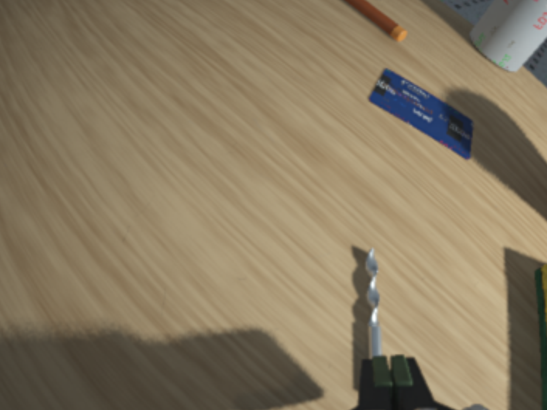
In this image, the depth of the can at pixel [518, 22] is roughly 11 inches.
The estimated distance from the card at pixel [423, 112] to the can at pixel [518, 22] is 8 inches.
The z-distance from the camera to the surface at [315, 401] is 5 inches.
